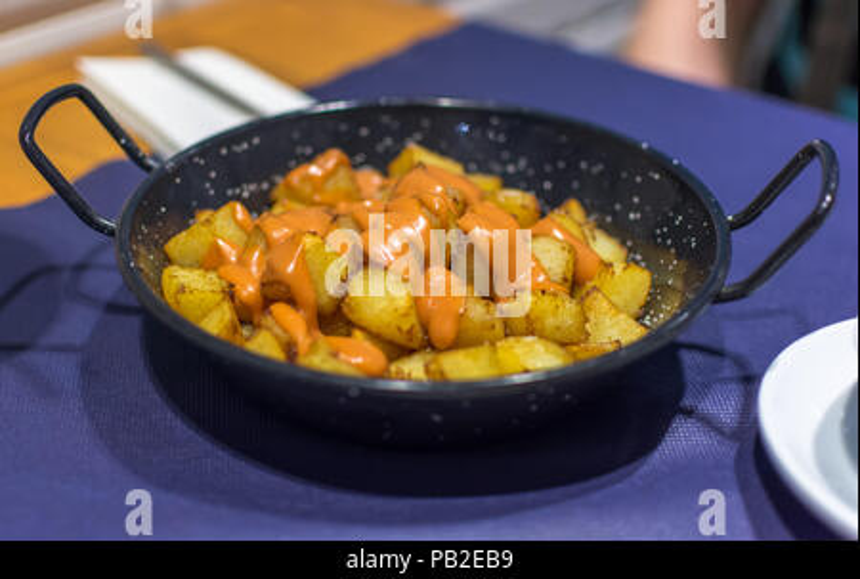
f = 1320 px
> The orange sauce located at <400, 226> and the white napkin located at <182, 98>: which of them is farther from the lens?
white napkin
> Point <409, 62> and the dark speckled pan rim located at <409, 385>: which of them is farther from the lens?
point <409, 62>
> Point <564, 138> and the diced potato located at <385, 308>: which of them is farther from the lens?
point <564, 138>
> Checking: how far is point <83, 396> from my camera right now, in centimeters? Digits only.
43.4
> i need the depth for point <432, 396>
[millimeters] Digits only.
370
